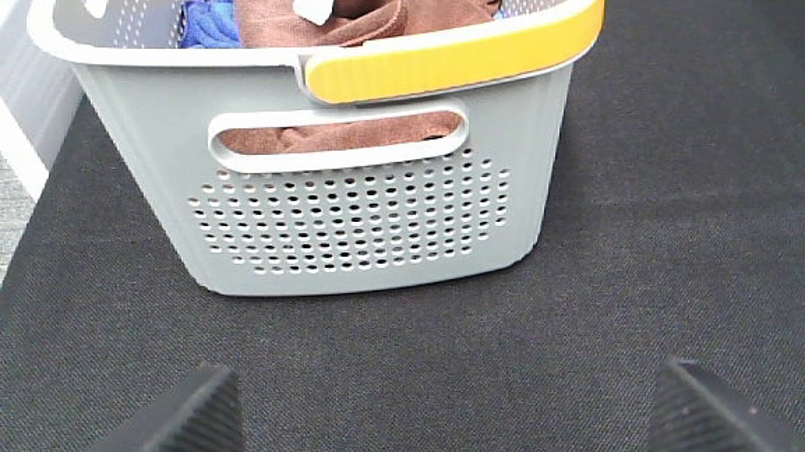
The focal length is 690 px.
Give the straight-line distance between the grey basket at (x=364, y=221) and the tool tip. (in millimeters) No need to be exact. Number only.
257
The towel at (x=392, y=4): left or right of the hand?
left
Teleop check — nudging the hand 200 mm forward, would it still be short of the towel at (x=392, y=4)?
Yes.
